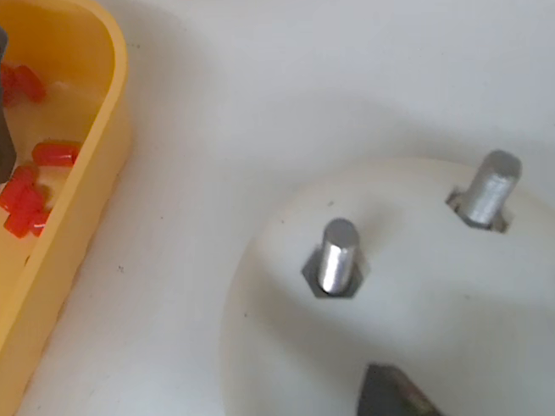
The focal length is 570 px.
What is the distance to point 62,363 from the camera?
0.258 meters

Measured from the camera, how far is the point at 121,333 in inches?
10.40

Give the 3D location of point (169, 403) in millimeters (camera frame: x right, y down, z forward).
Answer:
(-47, 75, 254)

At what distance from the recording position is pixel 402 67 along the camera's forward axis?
0.323 meters

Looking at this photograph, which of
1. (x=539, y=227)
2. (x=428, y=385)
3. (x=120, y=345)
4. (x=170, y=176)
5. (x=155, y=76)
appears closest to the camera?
(x=428, y=385)

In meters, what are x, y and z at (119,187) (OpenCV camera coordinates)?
(-0.082, -0.009, 0.292)

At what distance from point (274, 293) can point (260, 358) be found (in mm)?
16

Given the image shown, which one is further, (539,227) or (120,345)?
(120,345)

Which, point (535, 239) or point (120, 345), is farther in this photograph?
point (120, 345)

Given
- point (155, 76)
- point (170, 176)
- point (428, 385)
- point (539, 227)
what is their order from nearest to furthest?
point (428, 385) < point (539, 227) < point (170, 176) < point (155, 76)

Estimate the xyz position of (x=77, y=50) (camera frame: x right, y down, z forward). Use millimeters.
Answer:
(-104, -76, 279)

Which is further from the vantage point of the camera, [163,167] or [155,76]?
[155,76]

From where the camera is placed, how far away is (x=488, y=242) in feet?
0.519

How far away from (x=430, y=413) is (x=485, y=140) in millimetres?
229

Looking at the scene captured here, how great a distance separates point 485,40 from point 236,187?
154 millimetres

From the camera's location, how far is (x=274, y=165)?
299 millimetres

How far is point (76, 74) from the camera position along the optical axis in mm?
297

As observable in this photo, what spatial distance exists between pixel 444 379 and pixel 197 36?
241mm

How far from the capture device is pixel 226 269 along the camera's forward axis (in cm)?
27.8

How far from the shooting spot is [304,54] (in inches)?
12.87

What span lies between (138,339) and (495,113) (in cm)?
20.0

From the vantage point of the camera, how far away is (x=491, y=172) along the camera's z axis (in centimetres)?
15.1
